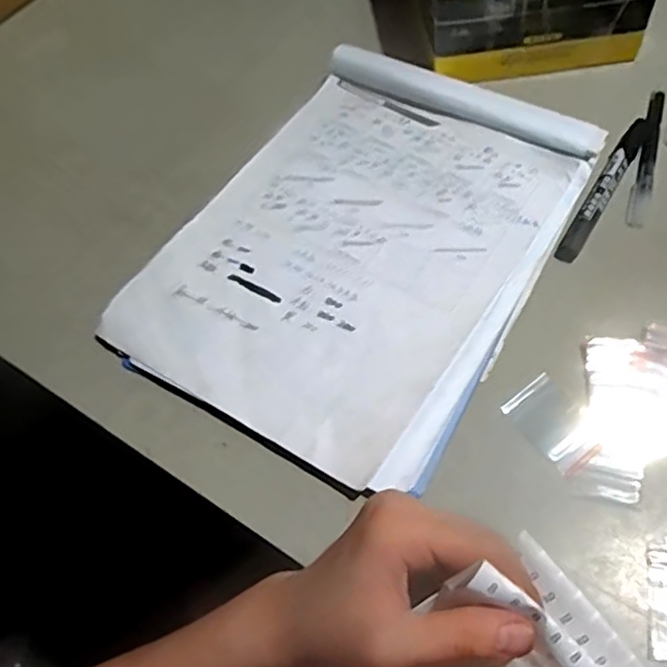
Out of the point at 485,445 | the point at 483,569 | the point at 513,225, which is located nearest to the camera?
the point at 483,569

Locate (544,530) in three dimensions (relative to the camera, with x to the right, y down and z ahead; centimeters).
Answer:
(12.0, 11.2, 34.8)

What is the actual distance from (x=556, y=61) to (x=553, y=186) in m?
0.131

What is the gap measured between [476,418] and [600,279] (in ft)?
0.450

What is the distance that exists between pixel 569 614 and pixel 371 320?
8.52 inches

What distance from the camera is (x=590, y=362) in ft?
1.284

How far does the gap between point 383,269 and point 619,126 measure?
0.216 meters

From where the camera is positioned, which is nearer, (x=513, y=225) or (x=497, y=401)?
(x=497, y=401)

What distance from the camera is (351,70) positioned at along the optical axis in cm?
52.6

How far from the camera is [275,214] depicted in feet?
1.563

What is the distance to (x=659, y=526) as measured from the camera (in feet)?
1.114

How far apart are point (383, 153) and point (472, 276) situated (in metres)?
0.125

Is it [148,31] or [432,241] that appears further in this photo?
[148,31]

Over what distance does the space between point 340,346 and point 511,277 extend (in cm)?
12.4

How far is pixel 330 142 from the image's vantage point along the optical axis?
0.503m

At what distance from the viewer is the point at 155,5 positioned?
24.72 inches

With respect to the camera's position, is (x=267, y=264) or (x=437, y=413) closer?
(x=437, y=413)

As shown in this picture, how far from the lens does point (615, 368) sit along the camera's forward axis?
38.9 centimetres

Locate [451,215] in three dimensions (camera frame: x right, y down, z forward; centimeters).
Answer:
(8.5, -8.2, 46.0)

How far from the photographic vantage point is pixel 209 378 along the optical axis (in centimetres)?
41.5

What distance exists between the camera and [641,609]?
31.8 cm

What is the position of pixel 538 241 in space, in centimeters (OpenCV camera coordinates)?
(14.2, -6.3, 44.0)

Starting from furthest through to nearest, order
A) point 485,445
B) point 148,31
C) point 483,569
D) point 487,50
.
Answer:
1. point 148,31
2. point 487,50
3. point 485,445
4. point 483,569
